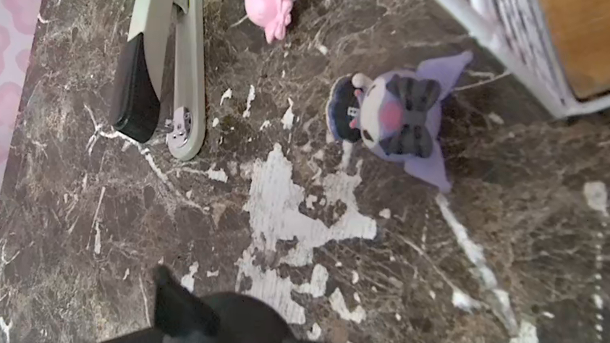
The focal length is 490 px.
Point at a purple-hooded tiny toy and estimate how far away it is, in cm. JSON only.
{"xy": [385, 113], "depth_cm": 20.3}
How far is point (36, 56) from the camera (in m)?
0.61
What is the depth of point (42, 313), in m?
0.48
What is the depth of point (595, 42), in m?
0.17
